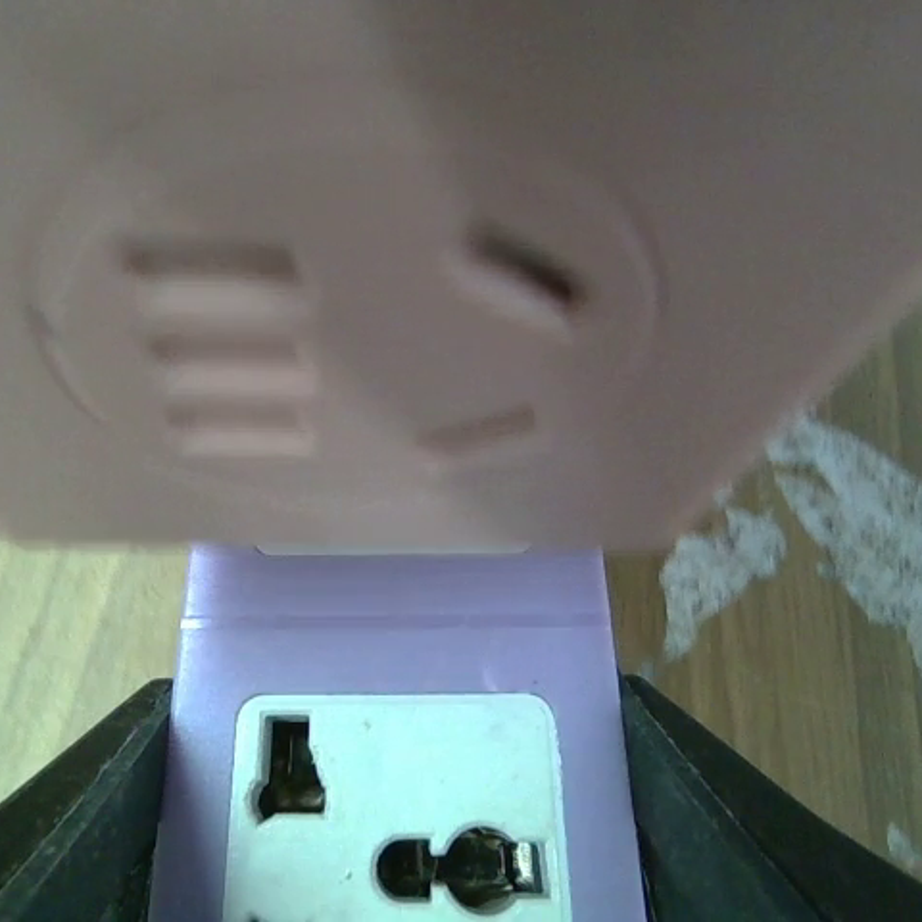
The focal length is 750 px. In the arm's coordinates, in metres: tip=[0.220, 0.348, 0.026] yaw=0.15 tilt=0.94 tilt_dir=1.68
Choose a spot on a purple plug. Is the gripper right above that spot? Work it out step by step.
Purple plug: at (398, 625)
Going straight down, the gripper lands at: (394, 722)
Error right in the picture ≈ 0.000 m
Error up in the picture ≈ 0.007 m
Picture right, in the arm's axes = (cos(yaw), sin(yaw)) = (cos(0.15), sin(0.15)) = (0.989, 0.149)
Picture up, in the arm's axes = (-sin(yaw), cos(yaw)) = (-0.149, 0.989)
Move = error right · picture right + error up · picture up = 0.000 · (0.989, 0.149) + 0.007 · (-0.149, 0.989) = (-0.001, 0.007) m
New position = tip + move = (0.220, 0.348) + (-0.001, 0.007) = (0.219, 0.355) m
Length of the move = √((-0.001)² + 0.007²) = 0.007 m
Lined up (within 0.02 m)? 0.007 < 0.02, so yes
